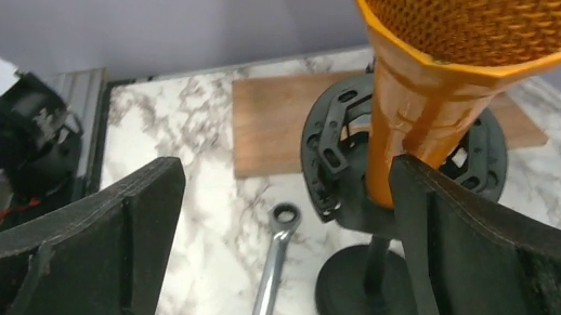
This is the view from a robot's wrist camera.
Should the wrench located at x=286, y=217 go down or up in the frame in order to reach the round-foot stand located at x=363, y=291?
Down.
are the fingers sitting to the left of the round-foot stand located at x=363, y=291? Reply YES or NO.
YES.
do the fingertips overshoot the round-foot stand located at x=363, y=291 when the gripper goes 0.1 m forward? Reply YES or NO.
YES.
